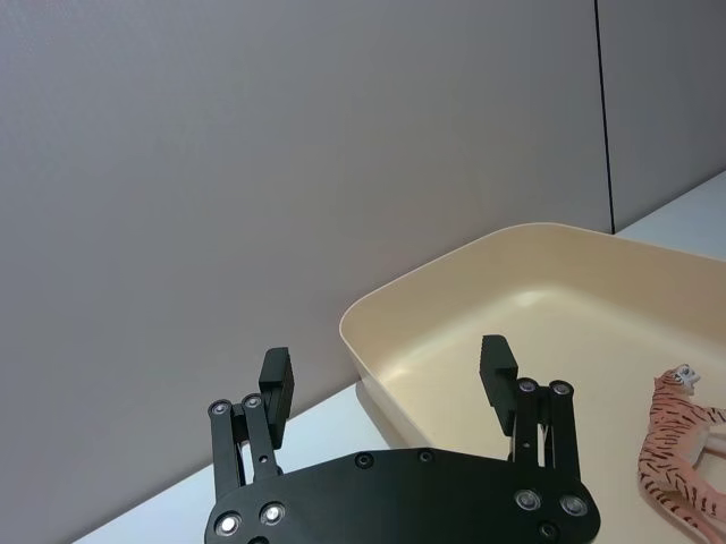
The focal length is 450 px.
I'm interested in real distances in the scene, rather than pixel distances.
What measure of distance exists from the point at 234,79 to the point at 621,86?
42.9 cm

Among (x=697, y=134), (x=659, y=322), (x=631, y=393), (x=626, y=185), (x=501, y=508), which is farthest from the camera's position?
(x=697, y=134)

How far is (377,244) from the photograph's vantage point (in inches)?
16.18

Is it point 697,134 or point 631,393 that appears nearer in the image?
point 631,393

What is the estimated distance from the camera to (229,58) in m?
0.32

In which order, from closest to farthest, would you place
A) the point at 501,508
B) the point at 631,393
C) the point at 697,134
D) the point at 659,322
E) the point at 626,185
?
the point at 501,508 → the point at 631,393 → the point at 659,322 → the point at 626,185 → the point at 697,134

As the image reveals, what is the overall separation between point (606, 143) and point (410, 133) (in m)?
0.27

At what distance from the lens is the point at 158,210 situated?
319mm

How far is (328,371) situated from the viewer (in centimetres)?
42.1

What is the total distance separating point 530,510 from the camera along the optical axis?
0.348 ft

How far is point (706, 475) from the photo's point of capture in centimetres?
26.9

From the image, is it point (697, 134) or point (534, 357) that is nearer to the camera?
point (534, 357)

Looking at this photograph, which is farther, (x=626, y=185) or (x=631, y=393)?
(x=626, y=185)

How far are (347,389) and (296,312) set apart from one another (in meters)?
0.10

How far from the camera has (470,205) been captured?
1.472 ft

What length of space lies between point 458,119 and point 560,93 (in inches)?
5.30

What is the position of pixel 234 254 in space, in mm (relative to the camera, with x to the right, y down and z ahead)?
(-103, -9, 353)

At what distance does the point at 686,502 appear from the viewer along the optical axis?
251 millimetres

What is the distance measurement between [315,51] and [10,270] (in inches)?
10.26

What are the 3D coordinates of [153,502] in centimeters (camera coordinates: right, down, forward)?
(-17.3, 19.5, 36.3)

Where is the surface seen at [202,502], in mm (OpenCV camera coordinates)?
(-128, 187, 350)

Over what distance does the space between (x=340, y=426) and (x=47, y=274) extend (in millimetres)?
253

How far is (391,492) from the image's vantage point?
0.370 ft
